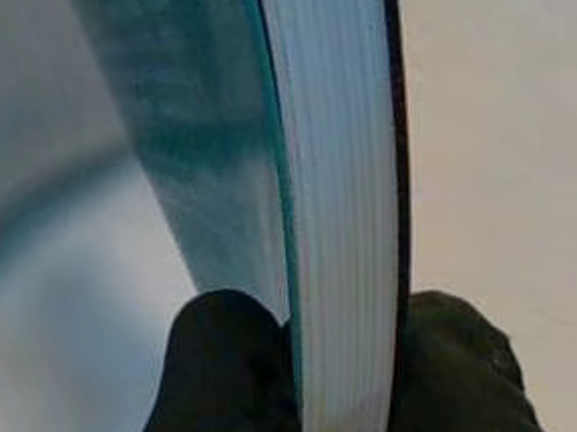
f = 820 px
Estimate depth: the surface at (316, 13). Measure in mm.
About 60 mm.
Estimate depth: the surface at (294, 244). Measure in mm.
About 64 mm.
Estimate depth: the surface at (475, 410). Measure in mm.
About 67 mm.
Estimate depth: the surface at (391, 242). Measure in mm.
About 65 mm.
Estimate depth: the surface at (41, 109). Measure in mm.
About 295 mm.
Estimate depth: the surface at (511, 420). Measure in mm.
About 67 mm.
